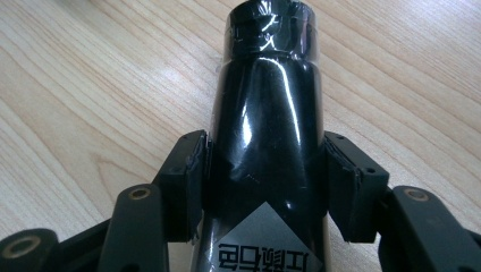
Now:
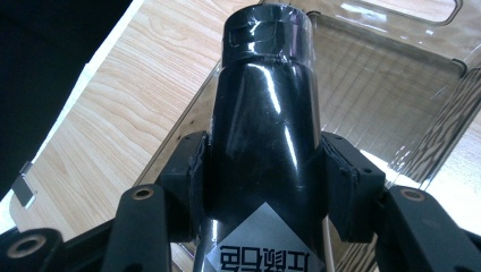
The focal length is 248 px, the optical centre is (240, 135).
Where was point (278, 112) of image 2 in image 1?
moved
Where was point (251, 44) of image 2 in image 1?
moved
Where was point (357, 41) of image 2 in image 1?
out of view
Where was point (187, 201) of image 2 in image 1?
on the gripper
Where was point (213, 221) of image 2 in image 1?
moved
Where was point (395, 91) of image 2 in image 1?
out of view
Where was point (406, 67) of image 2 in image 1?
out of view
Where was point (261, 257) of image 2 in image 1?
moved
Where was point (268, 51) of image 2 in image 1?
moved
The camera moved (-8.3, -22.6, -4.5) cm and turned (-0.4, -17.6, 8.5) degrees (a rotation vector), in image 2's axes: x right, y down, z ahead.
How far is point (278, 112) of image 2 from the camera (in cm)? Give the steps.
Same point in image 1: it moved, so can't triangulate
Estimated depth ≈ 8.0 cm
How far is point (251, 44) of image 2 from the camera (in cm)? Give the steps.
Same point in image 1: it moved, so can't triangulate
Estimated depth ≈ 8.5 cm
